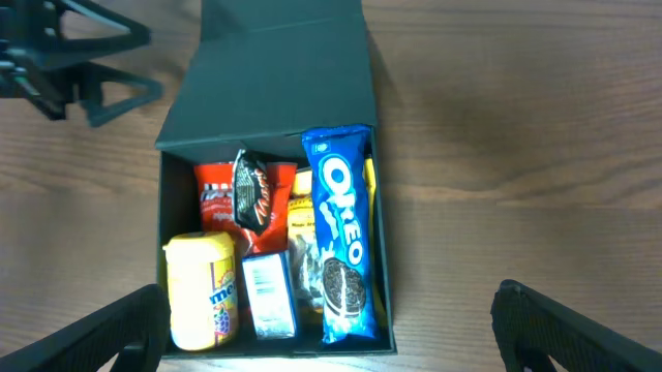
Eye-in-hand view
**Question:** What is the depth value of the spot at pixel (419, 153)? Answer in a sentence.
**Answer:** That's 35.3 cm.

**Question:** What is the depth value of the spot at pixel (488, 69)? Answer in a sentence.
**Answer:** That's 36.0 cm.

**Question:** What is the depth value of the spot at pixel (633, 267)? Answer in a sentence.
**Answer:** That's 30.8 cm.

**Question:** What is the depth value of the spot at pixel (187, 298)? Answer in a sentence.
**Answer:** That's 26.9 cm.

**Question:** What is the depth value of the spot at pixel (191, 157)? Answer in a sentence.
**Answer:** That's 32.7 cm.

**Question:** What is the depth value of the spot at pixel (208, 283)? Answer in a sentence.
**Answer:** That's 27.2 cm.

**Question:** depth of the spot at pixel (184, 222)
Tell me briefly.
**Answer:** Roughly 32.5 cm from the viewpoint.

